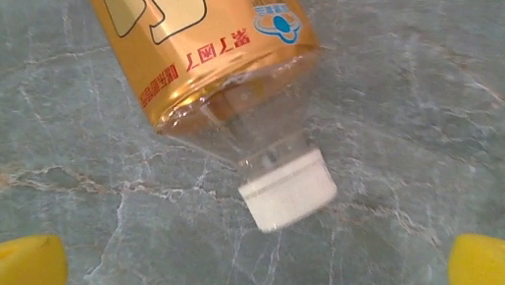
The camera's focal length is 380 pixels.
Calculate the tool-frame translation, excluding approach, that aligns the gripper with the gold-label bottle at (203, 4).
left: 1.5 centimeters / up: 5.1 centimeters
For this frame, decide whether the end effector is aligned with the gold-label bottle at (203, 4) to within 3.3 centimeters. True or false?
false
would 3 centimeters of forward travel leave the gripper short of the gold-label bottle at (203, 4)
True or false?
true
